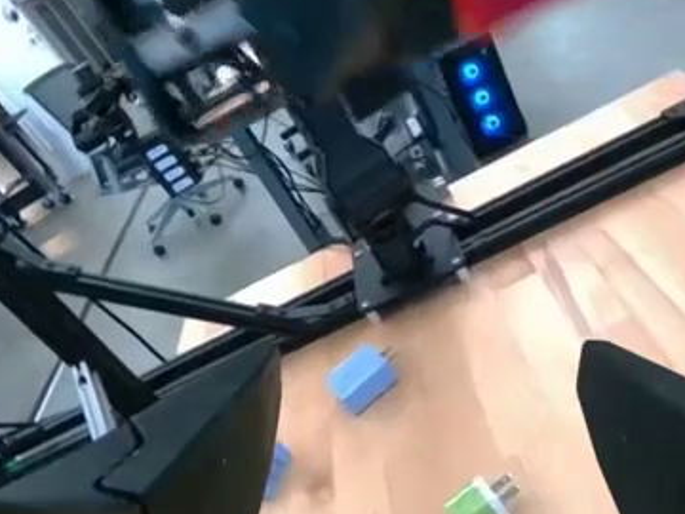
From the camera's viewpoint, would 'go left of the blue plug block at (364, 375)' be a good hint for finding the green charger? Answer: no
Working up from the photo's lower edge, would the blue plug block at (364, 375) be met sooner than the green charger? Answer: no
Should I tell a person facing the camera to turn to their left from the green charger to find the blue plug block at (364, 375)? Answer: no
